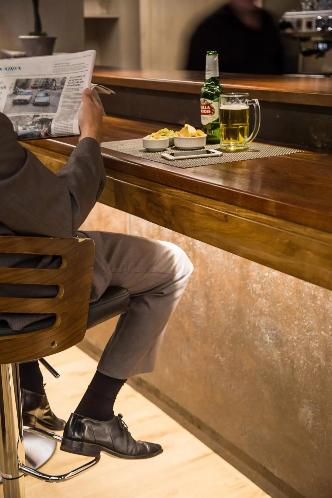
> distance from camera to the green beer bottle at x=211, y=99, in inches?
93.3 inches
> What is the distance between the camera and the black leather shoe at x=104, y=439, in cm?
217.1 centimeters
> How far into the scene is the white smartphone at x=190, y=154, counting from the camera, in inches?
87.5 inches
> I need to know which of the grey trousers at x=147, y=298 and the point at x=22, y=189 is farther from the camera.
the grey trousers at x=147, y=298
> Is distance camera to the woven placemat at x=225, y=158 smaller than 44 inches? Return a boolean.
false
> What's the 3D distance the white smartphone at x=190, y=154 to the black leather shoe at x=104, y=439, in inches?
27.7 inches
